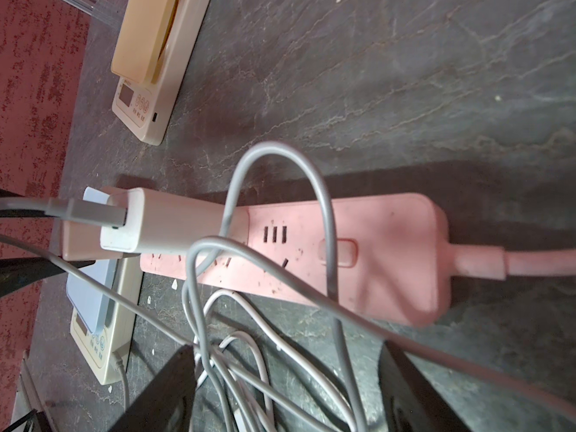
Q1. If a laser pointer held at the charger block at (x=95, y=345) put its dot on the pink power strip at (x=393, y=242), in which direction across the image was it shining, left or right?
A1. Right.

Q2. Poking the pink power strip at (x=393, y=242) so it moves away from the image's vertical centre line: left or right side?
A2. Left.

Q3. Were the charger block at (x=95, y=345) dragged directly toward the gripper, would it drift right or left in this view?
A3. Right.

